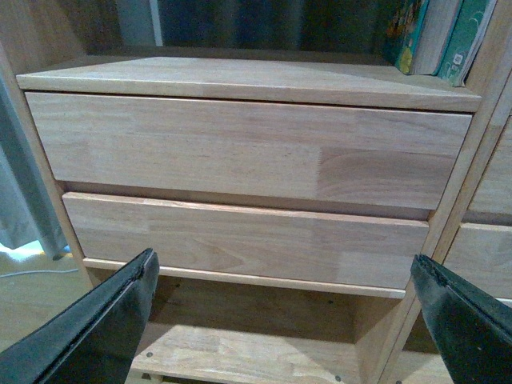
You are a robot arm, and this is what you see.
Input: How far is the teal book at column 475, row 12 from my fingertips? Report lengths in centimeters. A rough figure will do.
Output: Around 42 centimeters
